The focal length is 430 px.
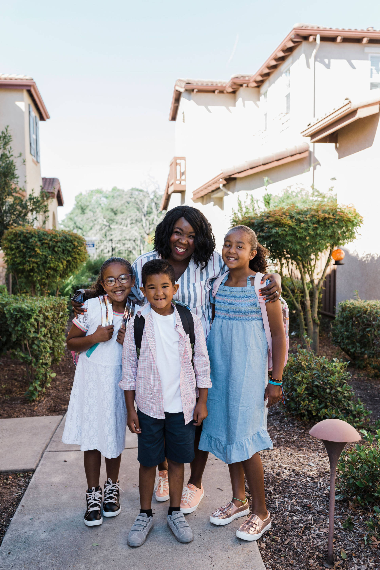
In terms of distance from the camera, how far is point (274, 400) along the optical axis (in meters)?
2.46

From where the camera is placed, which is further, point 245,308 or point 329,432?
point 245,308

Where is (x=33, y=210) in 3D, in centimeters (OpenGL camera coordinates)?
(-315, 149, -866)

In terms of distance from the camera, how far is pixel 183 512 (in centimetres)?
265

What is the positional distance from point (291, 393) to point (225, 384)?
5.49 feet

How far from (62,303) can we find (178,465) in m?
3.46

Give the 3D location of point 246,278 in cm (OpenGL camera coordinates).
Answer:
(33, 4, -255)

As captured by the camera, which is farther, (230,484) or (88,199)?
(88,199)

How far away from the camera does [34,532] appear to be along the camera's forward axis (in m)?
2.46

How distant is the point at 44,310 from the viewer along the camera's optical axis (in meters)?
4.64

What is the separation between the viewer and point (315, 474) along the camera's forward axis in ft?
9.98

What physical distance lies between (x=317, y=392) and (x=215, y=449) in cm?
164

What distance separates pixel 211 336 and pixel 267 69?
39.5ft

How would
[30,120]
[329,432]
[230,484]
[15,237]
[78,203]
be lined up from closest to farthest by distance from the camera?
[329,432] → [230,484] → [15,237] → [30,120] → [78,203]

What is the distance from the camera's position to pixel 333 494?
2.14 meters

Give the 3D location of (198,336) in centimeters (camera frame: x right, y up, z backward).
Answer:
(5, -29, -247)

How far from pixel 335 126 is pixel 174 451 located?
21.3 feet

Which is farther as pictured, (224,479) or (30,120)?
(30,120)

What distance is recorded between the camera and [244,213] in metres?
8.03

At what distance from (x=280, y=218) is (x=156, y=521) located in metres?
4.18

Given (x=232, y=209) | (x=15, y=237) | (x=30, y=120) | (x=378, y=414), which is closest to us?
(x=378, y=414)

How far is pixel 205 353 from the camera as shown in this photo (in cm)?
249

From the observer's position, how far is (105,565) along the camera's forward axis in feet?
7.22
